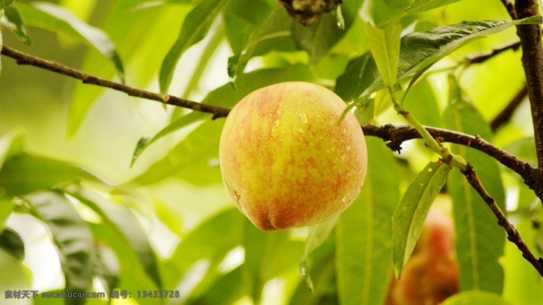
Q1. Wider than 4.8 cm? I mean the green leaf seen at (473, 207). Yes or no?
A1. no

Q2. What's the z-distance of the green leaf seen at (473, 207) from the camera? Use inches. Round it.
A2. 18 in

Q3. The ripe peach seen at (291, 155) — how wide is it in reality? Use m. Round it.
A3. 0.06 m

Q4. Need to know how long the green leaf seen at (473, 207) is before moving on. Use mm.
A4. 124 mm

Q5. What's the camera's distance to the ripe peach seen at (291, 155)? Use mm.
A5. 337 mm

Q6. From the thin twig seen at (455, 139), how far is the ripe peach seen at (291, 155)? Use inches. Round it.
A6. 3 in

